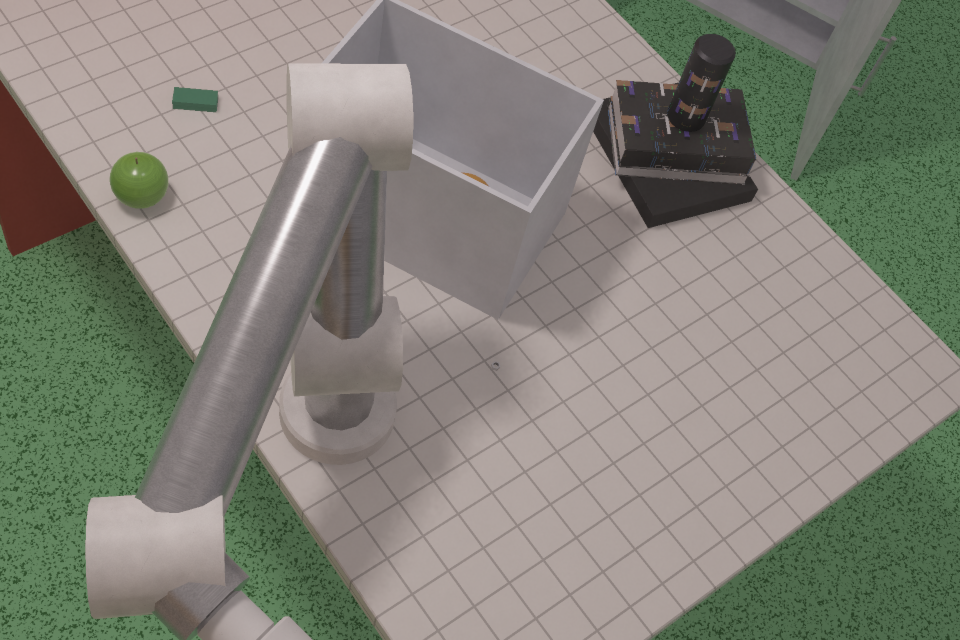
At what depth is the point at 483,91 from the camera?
151.2 cm

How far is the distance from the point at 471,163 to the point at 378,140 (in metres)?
0.519

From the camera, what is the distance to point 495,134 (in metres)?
1.561

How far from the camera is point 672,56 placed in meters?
2.755

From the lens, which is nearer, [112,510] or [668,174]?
[112,510]

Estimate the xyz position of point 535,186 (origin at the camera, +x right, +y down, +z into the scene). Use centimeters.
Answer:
(7.3, -17.5, 159.9)

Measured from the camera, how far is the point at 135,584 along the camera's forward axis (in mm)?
998

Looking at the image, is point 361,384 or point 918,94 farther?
point 918,94

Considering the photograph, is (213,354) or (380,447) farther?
(380,447)

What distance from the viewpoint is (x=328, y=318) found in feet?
4.012

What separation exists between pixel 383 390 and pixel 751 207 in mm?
658

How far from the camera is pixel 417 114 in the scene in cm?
160.4

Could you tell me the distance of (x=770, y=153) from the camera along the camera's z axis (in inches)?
103.94

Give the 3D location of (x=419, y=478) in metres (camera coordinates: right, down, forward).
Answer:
(-0.069, 0.180, 1.383)

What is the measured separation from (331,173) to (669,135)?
2.134ft

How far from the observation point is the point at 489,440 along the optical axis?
1.422 meters

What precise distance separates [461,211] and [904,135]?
1.684m

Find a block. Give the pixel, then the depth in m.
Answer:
[195,99], 1.611 m
